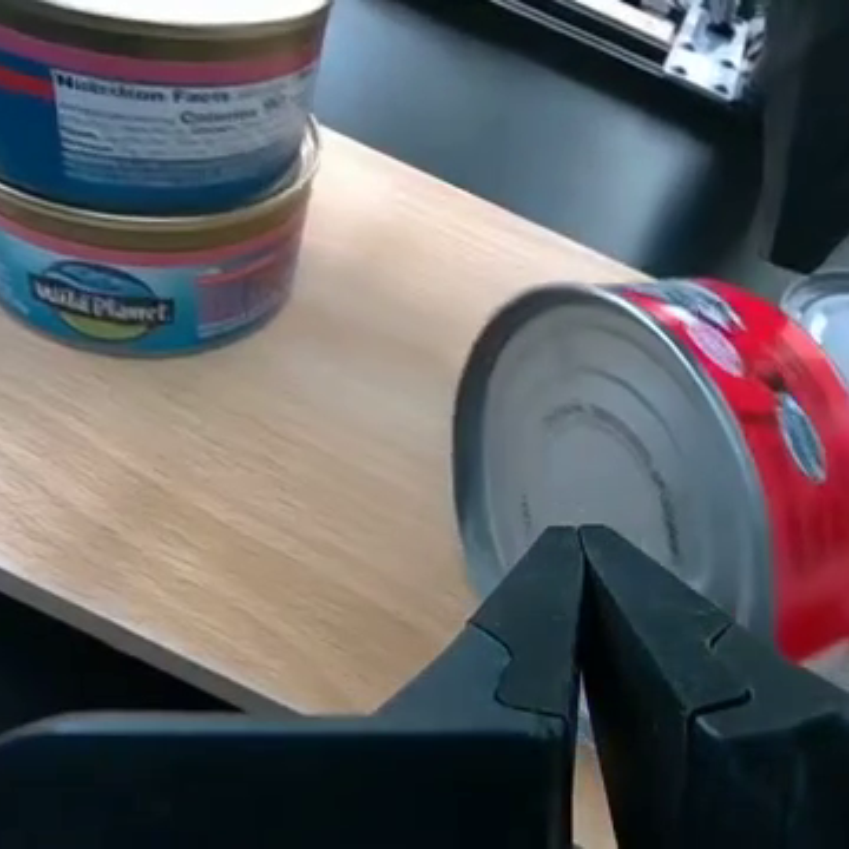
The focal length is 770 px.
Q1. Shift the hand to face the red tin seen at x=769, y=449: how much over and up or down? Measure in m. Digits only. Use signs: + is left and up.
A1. [-0.025, 0.018]

